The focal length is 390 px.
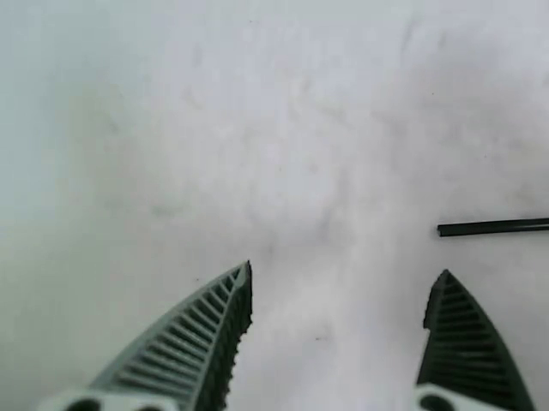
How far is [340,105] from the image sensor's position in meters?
0.15

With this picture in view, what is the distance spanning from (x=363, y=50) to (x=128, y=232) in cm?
12.0

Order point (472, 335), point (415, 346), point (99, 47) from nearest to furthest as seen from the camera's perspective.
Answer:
point (472, 335), point (415, 346), point (99, 47)

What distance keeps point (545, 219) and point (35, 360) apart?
20.3 cm

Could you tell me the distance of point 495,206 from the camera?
0.481ft

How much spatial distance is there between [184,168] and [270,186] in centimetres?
3.6

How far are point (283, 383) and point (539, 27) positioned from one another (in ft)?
0.55

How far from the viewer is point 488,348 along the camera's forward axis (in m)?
0.09

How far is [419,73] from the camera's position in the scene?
0.502 ft

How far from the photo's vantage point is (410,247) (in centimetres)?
14.8

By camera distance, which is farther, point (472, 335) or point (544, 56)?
point (544, 56)

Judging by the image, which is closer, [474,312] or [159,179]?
[474,312]

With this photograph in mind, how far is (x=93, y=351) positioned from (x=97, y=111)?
0.10 m

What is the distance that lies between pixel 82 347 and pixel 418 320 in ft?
0.43

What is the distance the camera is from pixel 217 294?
0.11m

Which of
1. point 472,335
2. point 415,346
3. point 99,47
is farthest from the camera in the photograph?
point 99,47

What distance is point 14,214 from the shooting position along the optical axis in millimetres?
164

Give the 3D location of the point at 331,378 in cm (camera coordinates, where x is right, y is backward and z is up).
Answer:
(2.5, -14.7, -6.7)

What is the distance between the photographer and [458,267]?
14.6 centimetres

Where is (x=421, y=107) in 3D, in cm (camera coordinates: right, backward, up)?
(6.1, -15.2, 3.6)

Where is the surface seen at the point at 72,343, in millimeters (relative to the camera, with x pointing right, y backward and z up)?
(-77, -156, -57)

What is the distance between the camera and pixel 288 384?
148 mm
